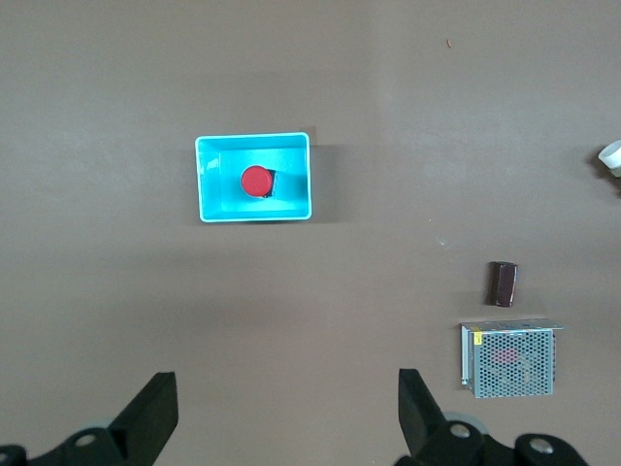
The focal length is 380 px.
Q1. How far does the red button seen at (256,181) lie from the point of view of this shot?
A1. About 46.9 centimeters.

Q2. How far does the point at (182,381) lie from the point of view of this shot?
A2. About 59.0 centimeters.

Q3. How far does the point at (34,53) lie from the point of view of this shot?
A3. About 53.8 centimeters.

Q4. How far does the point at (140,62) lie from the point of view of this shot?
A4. About 53.3 centimeters.

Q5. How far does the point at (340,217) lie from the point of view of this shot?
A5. About 54.9 centimeters.

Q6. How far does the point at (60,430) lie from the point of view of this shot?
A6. About 60.8 centimeters.

